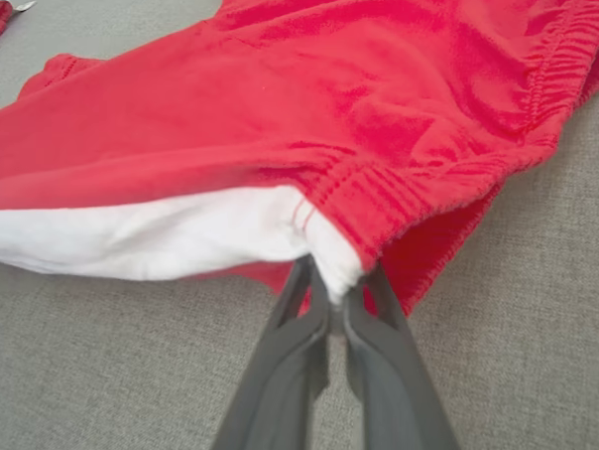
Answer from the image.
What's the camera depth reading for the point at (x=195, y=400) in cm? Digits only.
17.0

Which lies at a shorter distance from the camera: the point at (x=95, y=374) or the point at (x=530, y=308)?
point at (x=530, y=308)

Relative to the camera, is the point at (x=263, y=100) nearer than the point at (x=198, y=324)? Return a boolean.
False

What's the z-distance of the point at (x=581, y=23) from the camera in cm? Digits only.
15.1

